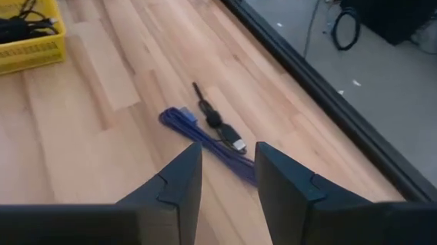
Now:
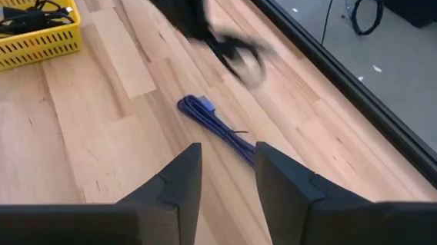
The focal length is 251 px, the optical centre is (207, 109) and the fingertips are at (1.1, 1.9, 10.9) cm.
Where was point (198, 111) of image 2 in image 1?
[180, 122]
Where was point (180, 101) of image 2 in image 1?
[162, 113]
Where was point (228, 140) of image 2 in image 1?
[211, 148]
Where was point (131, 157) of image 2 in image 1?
[113, 169]
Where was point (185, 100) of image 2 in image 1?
[167, 113]
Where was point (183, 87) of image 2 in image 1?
[167, 99]
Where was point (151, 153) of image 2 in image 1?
[133, 165]
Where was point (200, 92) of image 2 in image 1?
[182, 104]
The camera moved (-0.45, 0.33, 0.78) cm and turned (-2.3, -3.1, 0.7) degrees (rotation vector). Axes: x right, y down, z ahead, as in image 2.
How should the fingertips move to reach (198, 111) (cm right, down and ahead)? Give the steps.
Match in image 1: (180, 122)
Lens distortion: small
Without the rotation = (180, 122) rotated by (2.3, 3.1, -0.7) degrees = (194, 112)
Shift in x = 194 - 198 = -4 px, too small to triangulate
Depth: about 33.8 cm
Right of the camera = (x - centre x) * depth / focal length = (198 - 207) * 33.8 / 251 = -1.2 cm
Down from the camera = (y - centre y) * depth / focal length = (111 - 109) * 33.8 / 251 = 0.3 cm
Offset = (right, down, depth) - fingertips = (-1.2, 0.3, 33.8) - (1.1, 1.9, 10.9) = (-2.3, -1.6, 22.9) cm
Between the fingers? no
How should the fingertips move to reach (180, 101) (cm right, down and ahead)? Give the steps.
Match in image 1: (162, 113)
Lens distortion: small
Without the rotation = (162, 113) rotated by (2.3, 3.1, -0.7) degrees = (176, 103)
Shift in x = 176 - 180 = -4 px, too small to triangulate
Depth: about 34.6 cm
Right of the camera = (x - centre x) * depth / focal length = (180 - 207) * 34.6 / 251 = -3.7 cm
Down from the camera = (y - centre y) * depth / focal length = (101 - 109) * 34.6 / 251 = -1.1 cm
Offset = (right, down, depth) - fingertips = (-3.7, -1.1, 34.6) - (1.1, 1.9, 10.9) = (-4.8, -3.0, 23.7) cm
Between the fingers? no
